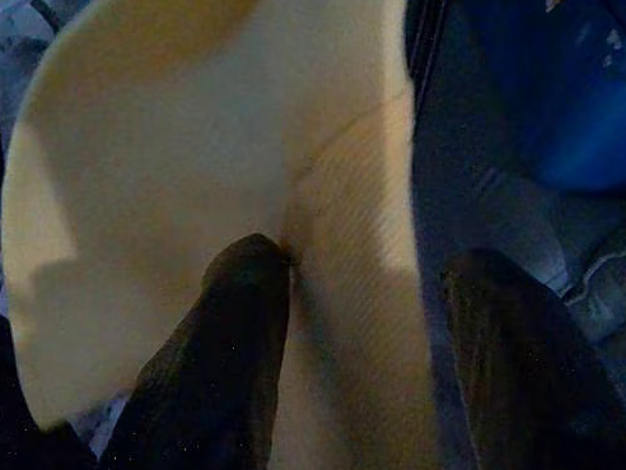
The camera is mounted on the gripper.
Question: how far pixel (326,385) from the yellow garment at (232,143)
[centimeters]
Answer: Approximately 5.1 centimeters.

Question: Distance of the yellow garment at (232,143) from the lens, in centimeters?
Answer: Its depth is about 10.5 centimeters.

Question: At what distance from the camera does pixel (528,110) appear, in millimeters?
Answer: Roughly 537 millimeters.

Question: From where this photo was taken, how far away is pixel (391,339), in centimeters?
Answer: I'd estimate 7.8 centimeters.

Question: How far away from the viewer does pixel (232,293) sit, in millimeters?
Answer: Around 76 millimeters.

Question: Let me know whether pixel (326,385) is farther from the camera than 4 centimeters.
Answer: yep

